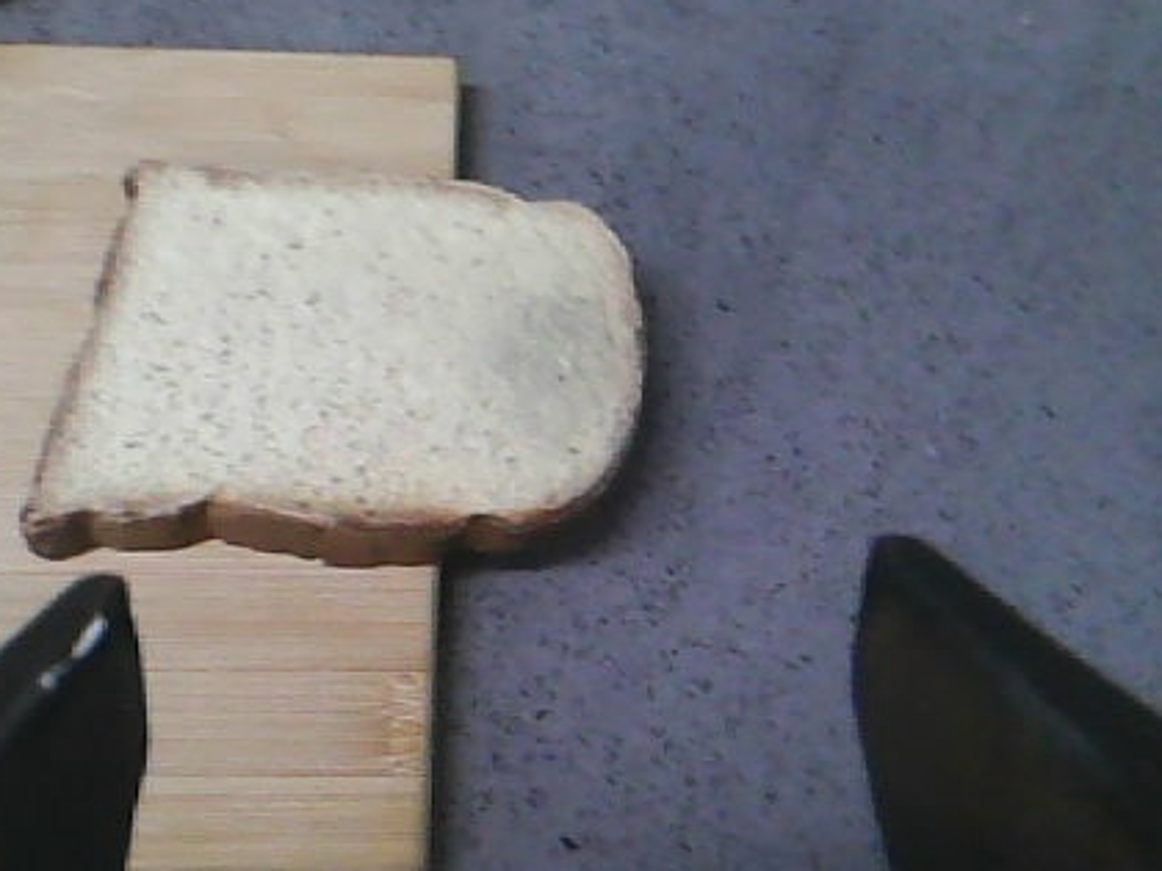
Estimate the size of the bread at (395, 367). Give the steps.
Real size ≈ 13.5 cm
Edge pixels: (77, 358), (639, 374)
Size in the image = sqrt((639 - 77)^2 + (374 - 358)^2) = 562 px
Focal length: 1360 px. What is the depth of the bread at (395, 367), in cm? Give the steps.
Depth = focal length * real size / size in the image = 1360 * 13.5 / 562 = 32.7 cm
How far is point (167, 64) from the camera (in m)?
0.411
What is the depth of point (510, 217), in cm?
35.7
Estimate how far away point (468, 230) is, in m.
0.354
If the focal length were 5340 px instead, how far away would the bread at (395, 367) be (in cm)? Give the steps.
Depth = focal length * real size / size in the image = 5340 * 13.5 / 562 = 128.3 cm
